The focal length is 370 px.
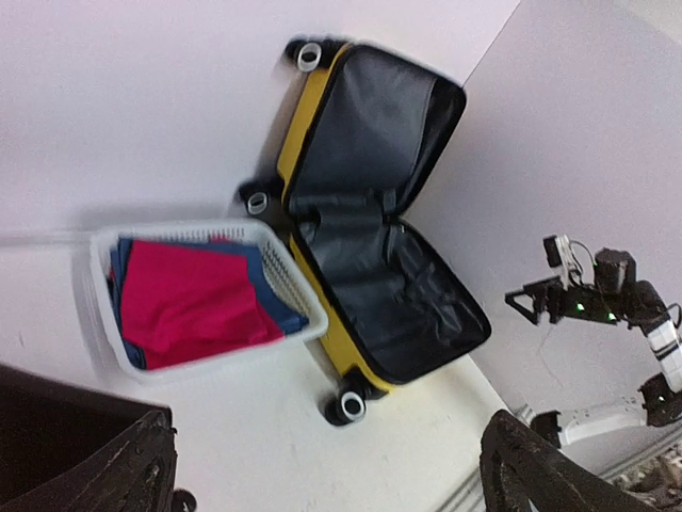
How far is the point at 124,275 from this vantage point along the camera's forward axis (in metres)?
0.47

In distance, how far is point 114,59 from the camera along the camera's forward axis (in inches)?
17.00

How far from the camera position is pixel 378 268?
0.97 metres

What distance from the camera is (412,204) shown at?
1060 millimetres

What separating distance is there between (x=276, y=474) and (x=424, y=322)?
524 millimetres

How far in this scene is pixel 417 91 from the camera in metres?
0.73

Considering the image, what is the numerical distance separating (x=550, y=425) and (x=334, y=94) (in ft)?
2.56

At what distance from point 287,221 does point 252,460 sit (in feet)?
1.57

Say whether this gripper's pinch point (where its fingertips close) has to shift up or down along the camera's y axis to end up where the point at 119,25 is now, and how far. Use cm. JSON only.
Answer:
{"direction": "up", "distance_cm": 38.2}

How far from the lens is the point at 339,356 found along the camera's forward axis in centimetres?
64.2

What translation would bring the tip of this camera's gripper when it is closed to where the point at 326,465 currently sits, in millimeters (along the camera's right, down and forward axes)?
(-8, 287, 415)

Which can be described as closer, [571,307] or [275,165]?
[571,307]

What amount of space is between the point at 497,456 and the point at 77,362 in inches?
21.50

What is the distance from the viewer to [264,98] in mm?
649

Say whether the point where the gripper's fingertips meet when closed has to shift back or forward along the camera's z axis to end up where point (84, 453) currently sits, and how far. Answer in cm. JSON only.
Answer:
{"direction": "forward", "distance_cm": 17.1}

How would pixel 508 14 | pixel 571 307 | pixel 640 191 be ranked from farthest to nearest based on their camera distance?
1. pixel 508 14
2. pixel 640 191
3. pixel 571 307

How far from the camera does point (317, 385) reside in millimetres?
618

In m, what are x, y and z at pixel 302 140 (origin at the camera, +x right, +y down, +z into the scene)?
(-0.057, -0.210, 0.674)

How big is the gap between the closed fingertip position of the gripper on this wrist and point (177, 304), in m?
0.45

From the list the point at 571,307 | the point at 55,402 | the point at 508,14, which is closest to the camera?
the point at 55,402

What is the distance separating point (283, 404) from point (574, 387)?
0.71 meters

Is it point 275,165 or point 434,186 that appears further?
point 434,186

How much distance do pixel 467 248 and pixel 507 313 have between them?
208 mm

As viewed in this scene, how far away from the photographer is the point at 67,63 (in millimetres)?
388

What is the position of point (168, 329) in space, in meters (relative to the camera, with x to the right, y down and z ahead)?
(-0.223, 0.107, 0.455)

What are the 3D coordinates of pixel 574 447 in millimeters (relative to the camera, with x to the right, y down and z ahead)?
(638, 518, 713)

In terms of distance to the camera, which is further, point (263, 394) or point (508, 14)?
point (508, 14)
